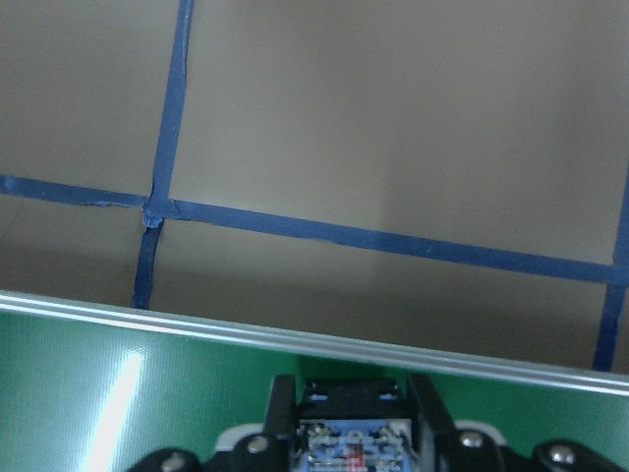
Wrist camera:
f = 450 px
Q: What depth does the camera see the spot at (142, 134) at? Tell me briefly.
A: Somewhere near 0.235 m.
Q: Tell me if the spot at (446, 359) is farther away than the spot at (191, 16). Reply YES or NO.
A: NO
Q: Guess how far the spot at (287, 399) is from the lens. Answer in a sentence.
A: That's 0.139 m.
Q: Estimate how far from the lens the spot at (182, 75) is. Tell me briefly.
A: Roughly 0.234 m from the viewpoint.
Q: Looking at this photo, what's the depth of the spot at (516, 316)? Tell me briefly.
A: About 0.236 m from the camera.
